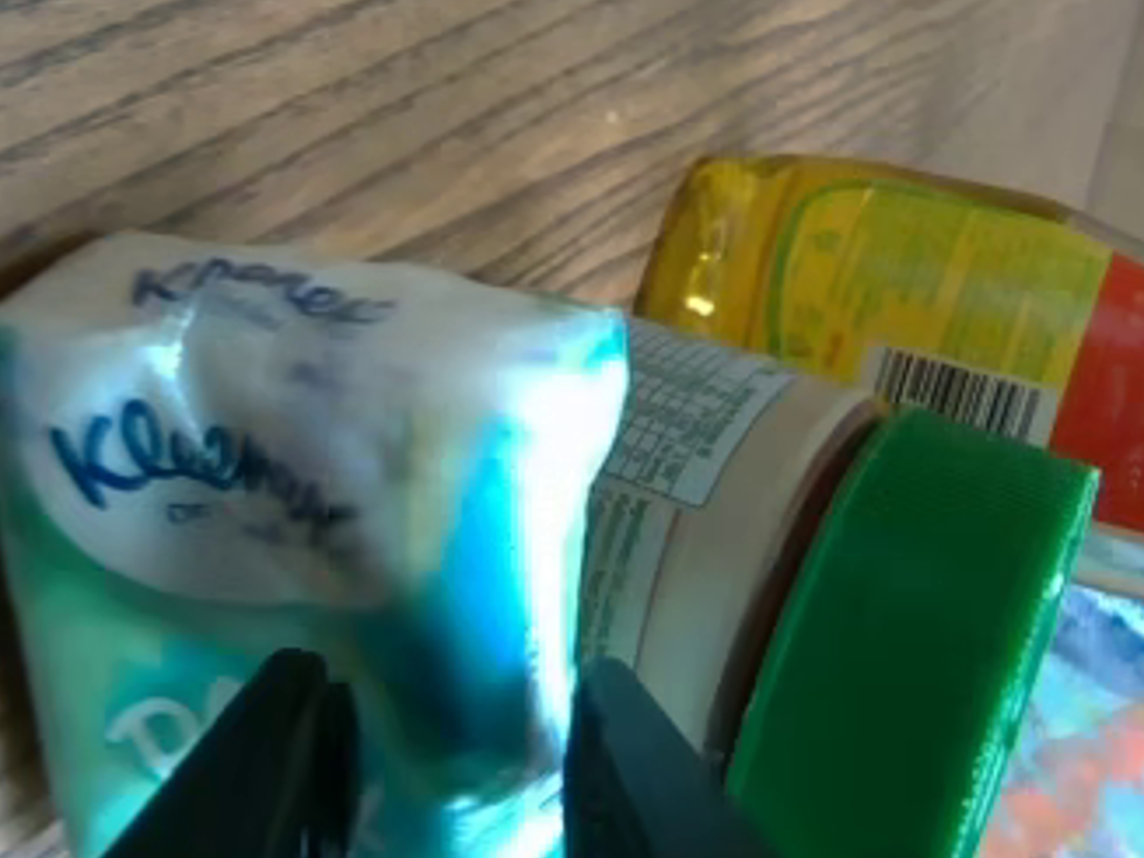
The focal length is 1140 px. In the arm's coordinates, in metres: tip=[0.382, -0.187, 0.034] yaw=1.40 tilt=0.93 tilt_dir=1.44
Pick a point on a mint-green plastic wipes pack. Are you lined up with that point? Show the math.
Mint-green plastic wipes pack: pixel (295, 432)
Going straight down, the gripper lands at: (432, 709)
Error right in the image ≈ -0.003 m
Error up in the image ≈ 0.025 m
Image right, in the arm's axes = (cos(yaw), sin(yaw)) = (cos(1.40), sin(1.40)) = (0.170, 0.985)
Image up, in the arm's axes = (-sin(yaw), cos(yaw)) = (-0.985, 0.170)
Move = error right * image right + error up * image up = -0.003 * (0.170, 0.985) + 0.025 * (-0.985, 0.170) = (-0.025, 0.001) m
Goal = tip + move = (0.382, -0.187) + (-0.025, 0.001) = (0.357, -0.186) m
Distance to move = sqrt((-0.025)^2 + 0.001^2) = 0.025 m
Lined up (within 0.02 m)? 0.025 >= 0.02, so no
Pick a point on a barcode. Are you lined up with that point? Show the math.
Barcode: pixel (911, 372)
Going straight down, the gripper lands at: (432, 709)
Error right in the image ≈ 0.131 m
Error up in the image ≈ -0.021 m (measured parallel to the ground, though from here the point appears above the landing spot)
Image right, in the arm's axes = (cos(yaw), sin(yaw)) = (cos(1.40), sin(1.40)) = (0.170, 0.985)
Image up, in the arm's axes = (-sin(yaw), cos(yaw)) = (-0.985, 0.170)
Move = error right * image right + error up * image up = 0.131 * (0.170, 0.985) + (-0.021) * (-0.985, 0.170) = (0.043, 0.125) m
Goal = tip + move = (0.382, -0.187) + (0.043, 0.125) = (0.425, -0.062) m
Distance to move = sqrt(0.043^2 + 0.125^2) = 0.132 m
Lined up (within 0.02 m)? 0.132 >= 0.02, so no
